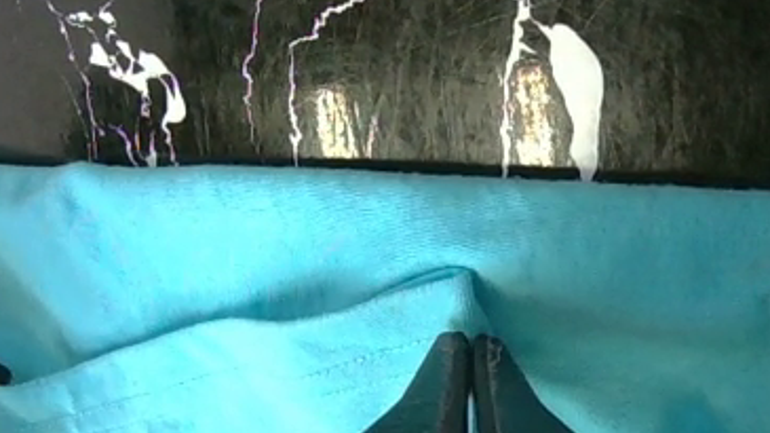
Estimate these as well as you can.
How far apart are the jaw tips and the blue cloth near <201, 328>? Around 7 centimetres, I'd say.
